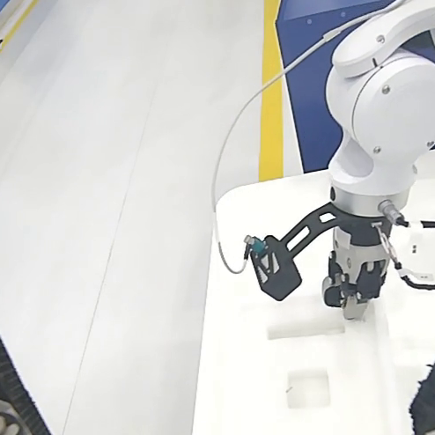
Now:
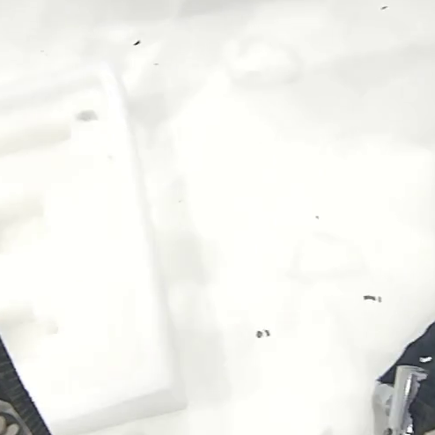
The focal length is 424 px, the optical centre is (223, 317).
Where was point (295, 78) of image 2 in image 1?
out of view
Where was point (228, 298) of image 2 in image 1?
out of view
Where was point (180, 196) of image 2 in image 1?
[403, 376]
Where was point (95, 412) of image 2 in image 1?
out of view
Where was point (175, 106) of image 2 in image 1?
[396, 303]
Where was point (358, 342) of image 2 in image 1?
out of view
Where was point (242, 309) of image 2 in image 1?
out of view
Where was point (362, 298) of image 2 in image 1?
out of view
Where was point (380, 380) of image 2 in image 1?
out of view
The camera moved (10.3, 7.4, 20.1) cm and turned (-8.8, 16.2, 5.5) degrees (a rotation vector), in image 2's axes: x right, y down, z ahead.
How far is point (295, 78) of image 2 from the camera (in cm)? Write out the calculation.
Same point in image 1: out of view, so can't triangulate
Depth by eye ≈ 38.7 cm
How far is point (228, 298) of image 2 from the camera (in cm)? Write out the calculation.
Same point in image 1: out of view, so can't triangulate
Depth by eye ≈ 30.3 cm
